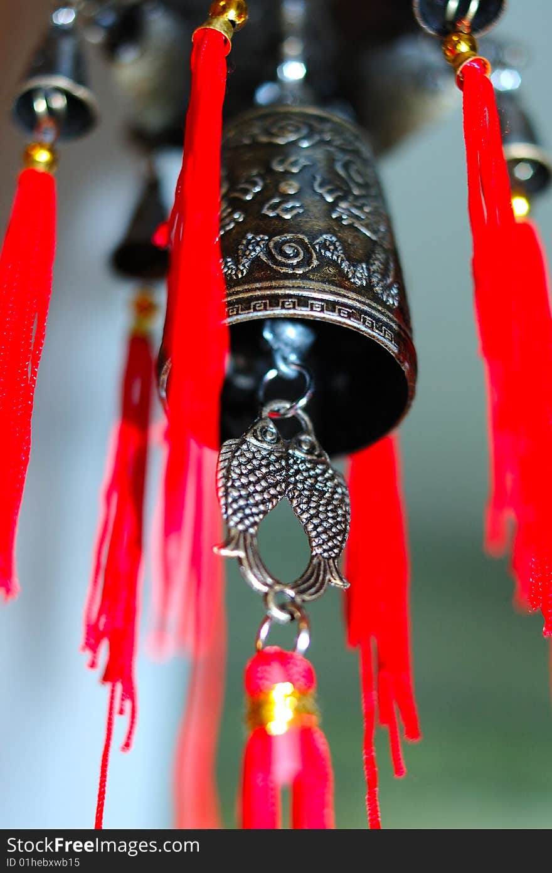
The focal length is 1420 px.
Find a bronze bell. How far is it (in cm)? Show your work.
Location: (313, 271)
Edges: (278, 106), (352, 450)
Span in pixels = sqrt((352 - 278)^2 + (450 - 106)^2) = 352 px
Real span: about 6.4 cm
Depth = focal length * real span / span in pixels = 1420 * 6.4 / 352 = 25.8 cm
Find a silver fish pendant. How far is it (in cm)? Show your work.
Location: (273, 483)
Edges: (257, 420), (313, 598)
Span in pixels = sqrt((313 - 257)^2 + (598 - 420)^2) = 187 px
Real span: about 3.1 cm
Depth = focal length * real span / span in pixels = 1420 * 3.1 / 187 = 23.5 cm
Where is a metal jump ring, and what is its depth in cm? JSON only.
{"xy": [295, 402], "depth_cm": 25.9}
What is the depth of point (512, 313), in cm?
23.6
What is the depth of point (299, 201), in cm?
25.5
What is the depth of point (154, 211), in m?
0.325
